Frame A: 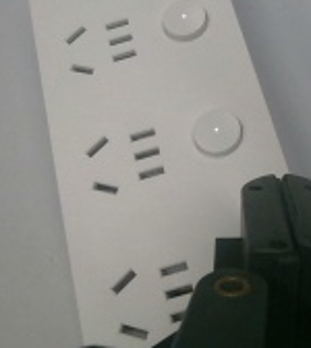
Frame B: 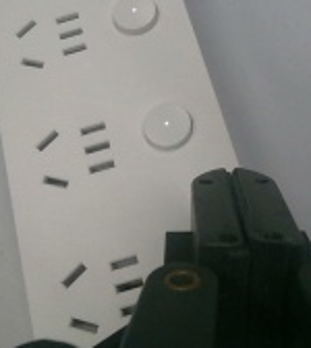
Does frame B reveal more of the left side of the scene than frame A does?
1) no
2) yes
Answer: 1
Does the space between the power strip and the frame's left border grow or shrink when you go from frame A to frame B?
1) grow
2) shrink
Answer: 2
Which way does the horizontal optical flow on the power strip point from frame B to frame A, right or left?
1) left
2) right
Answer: 2
